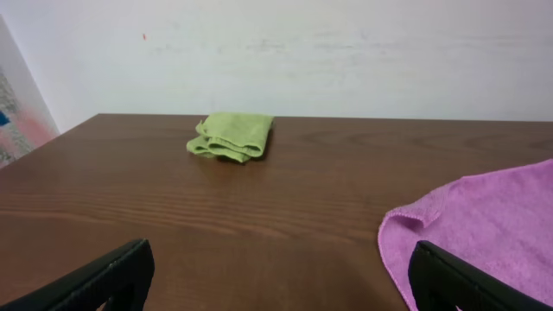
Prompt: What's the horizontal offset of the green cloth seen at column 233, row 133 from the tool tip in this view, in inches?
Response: Left by 3.0 inches

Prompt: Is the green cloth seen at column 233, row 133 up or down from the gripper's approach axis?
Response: Down

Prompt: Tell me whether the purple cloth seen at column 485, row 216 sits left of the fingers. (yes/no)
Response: No

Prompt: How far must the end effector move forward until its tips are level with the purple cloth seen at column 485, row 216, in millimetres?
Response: 201 millimetres

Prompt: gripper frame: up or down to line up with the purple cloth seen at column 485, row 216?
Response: Down

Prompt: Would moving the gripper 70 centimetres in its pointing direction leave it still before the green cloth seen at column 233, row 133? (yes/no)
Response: No

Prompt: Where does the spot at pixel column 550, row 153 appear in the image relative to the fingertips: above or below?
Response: Above

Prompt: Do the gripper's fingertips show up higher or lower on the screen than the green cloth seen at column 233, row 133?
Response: Lower

